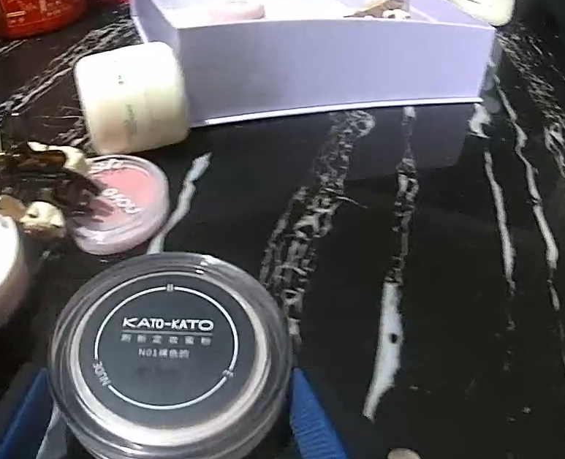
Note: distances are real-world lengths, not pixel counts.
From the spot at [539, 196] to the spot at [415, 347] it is 14 cm.
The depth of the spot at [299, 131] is 24 cm.
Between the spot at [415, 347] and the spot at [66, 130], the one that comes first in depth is the spot at [415, 347].
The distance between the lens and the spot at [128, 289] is 11 cm.
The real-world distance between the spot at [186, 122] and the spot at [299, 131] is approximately 6 cm.
